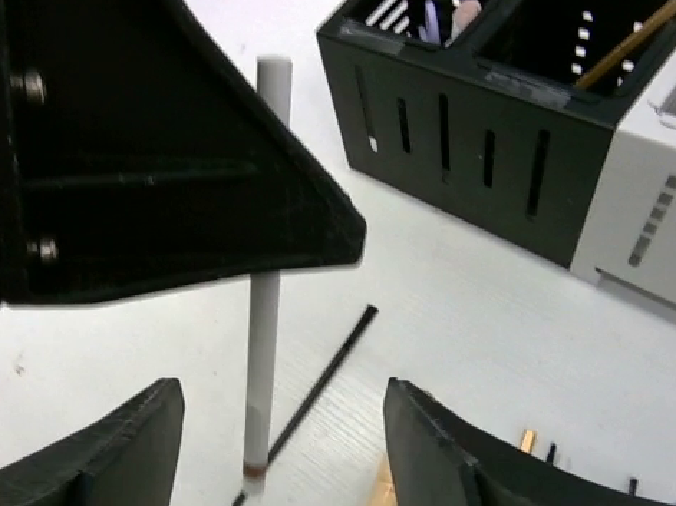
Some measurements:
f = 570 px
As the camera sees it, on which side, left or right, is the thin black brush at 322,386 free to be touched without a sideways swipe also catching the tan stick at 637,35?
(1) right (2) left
2
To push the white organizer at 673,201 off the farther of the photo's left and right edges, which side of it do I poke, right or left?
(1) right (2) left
1
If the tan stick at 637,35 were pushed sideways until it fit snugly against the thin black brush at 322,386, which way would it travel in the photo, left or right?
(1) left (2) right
1
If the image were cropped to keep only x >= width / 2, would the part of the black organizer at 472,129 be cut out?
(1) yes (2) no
2
